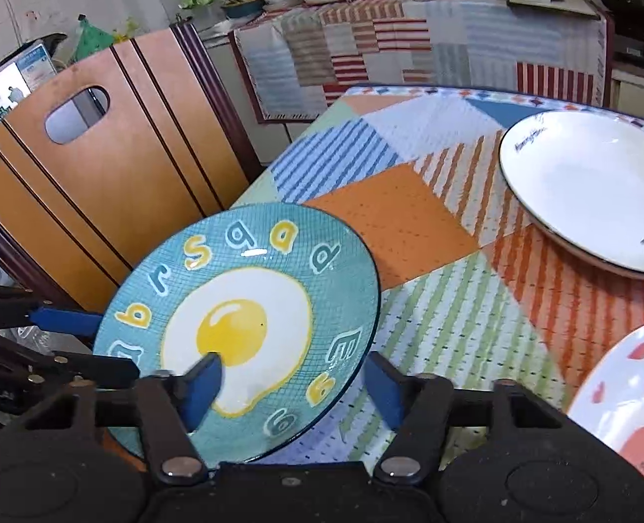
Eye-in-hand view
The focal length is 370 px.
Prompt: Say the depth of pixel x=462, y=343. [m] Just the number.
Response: 0.199

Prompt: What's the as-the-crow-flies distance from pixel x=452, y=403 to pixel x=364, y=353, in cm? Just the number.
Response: 9.0

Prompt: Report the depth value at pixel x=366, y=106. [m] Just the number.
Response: 0.443

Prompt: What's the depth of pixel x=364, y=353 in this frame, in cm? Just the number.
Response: 17.2

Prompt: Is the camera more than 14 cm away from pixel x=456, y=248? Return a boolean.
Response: True

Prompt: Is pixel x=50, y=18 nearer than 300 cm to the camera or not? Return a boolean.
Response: True

